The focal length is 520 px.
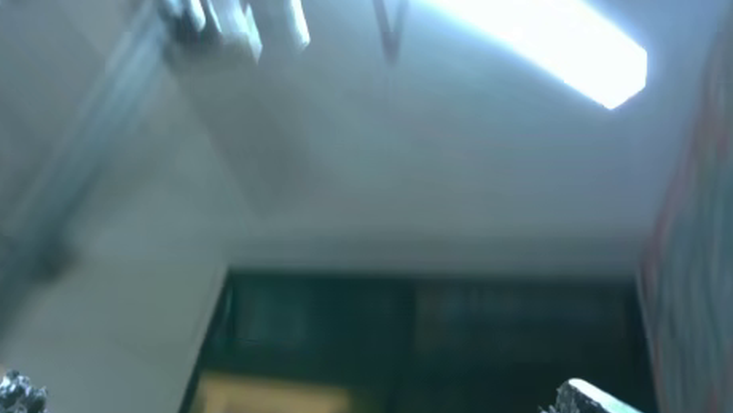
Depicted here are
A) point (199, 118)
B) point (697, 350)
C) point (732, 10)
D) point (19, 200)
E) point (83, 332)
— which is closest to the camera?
point (732, 10)

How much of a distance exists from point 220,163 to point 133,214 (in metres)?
1.029

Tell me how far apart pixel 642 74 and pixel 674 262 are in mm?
1006

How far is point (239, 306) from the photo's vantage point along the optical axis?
3.703 meters

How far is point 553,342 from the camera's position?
10.688 feet

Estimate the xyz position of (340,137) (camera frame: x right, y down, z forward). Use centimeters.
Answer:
(-14.4, -35.3, 269.0)

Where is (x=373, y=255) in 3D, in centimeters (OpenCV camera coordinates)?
(3.6, 33.2, 348.9)

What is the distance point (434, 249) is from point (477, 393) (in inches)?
34.99

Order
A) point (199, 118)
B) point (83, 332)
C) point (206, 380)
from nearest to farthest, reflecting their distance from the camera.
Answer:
point (199, 118), point (206, 380), point (83, 332)

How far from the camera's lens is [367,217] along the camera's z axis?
10.423ft

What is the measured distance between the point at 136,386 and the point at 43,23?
239.8cm

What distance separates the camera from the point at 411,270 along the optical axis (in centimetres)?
354.2

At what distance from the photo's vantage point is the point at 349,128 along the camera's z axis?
8.632 ft

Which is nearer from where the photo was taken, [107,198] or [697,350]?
[697,350]

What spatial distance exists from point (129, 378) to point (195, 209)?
1.288m

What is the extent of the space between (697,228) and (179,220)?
9.680ft

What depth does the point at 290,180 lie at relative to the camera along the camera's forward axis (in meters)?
3.014

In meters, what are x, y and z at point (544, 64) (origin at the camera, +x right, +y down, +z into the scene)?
(0.647, -0.523, 2.006)

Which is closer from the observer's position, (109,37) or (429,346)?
(109,37)

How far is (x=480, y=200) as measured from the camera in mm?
2908

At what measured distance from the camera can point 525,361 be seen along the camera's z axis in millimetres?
3220

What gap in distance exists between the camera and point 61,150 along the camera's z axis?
278.4 centimetres
